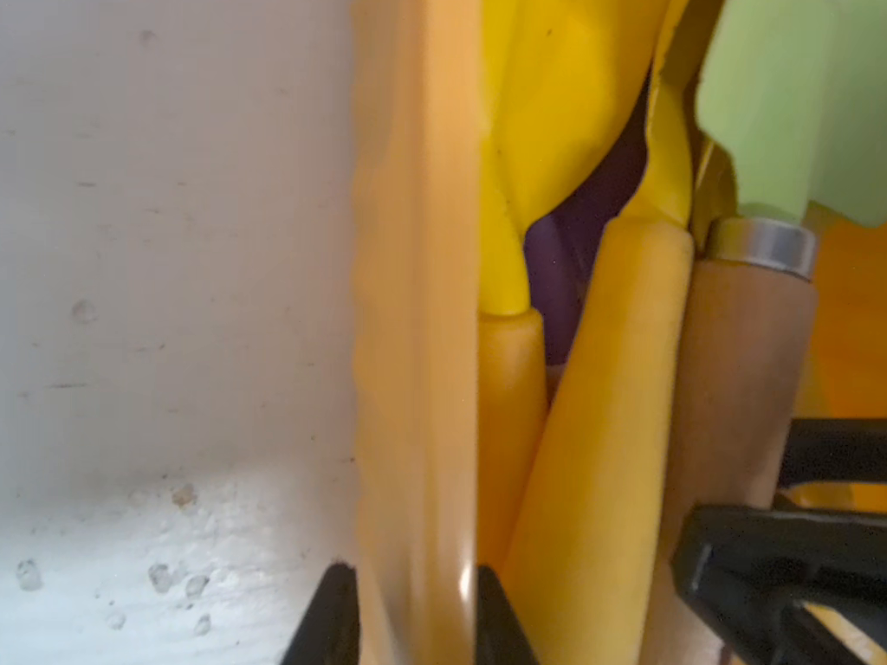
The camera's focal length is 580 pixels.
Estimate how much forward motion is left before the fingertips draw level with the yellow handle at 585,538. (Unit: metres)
0.013m
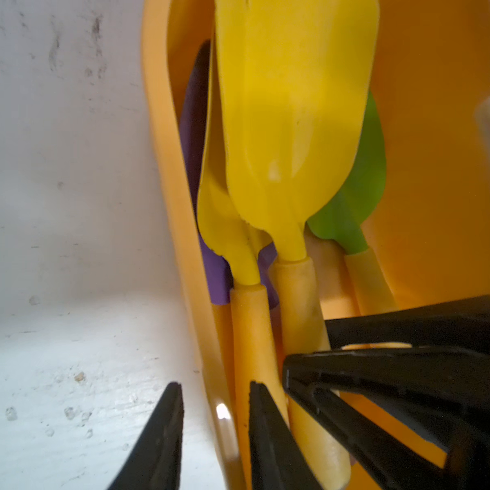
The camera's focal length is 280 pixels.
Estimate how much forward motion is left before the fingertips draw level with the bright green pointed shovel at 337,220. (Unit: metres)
0.091m
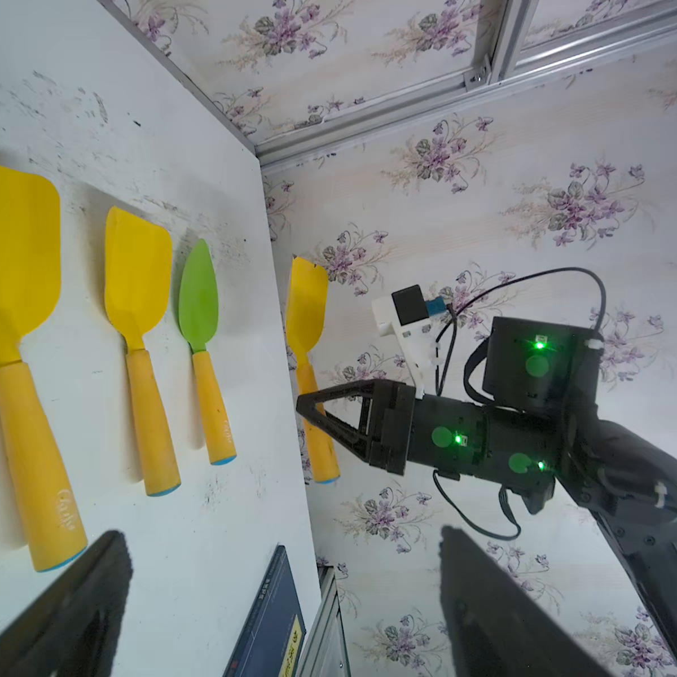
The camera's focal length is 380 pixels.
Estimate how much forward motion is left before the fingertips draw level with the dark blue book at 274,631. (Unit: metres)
0.190m
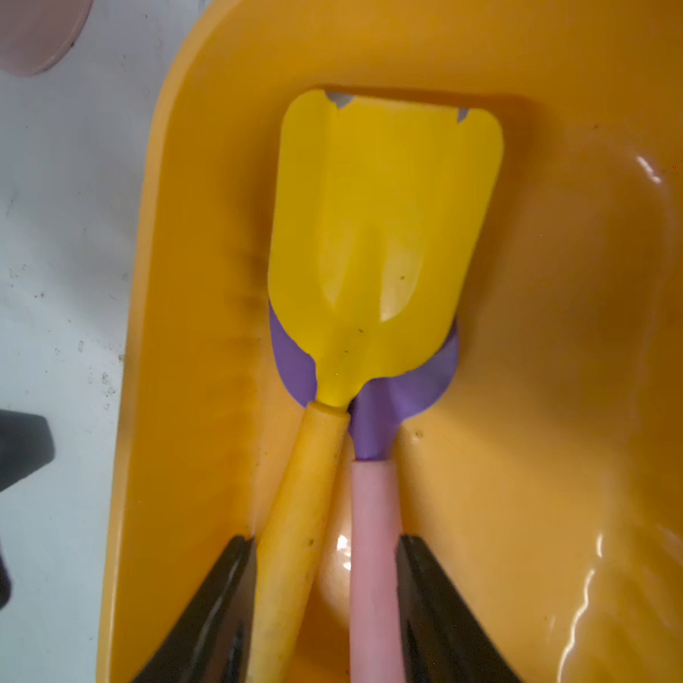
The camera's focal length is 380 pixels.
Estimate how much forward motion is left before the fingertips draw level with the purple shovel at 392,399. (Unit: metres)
0.052m
